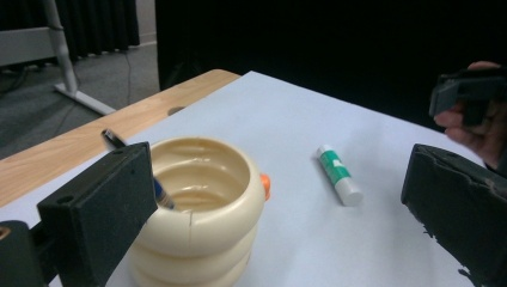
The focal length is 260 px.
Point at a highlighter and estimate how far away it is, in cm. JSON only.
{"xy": [349, 193], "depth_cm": 30.5}
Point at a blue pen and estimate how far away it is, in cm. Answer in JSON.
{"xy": [163, 196], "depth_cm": 16.8}
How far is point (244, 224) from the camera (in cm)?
16.3
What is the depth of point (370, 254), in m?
0.265
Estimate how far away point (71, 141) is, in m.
0.361
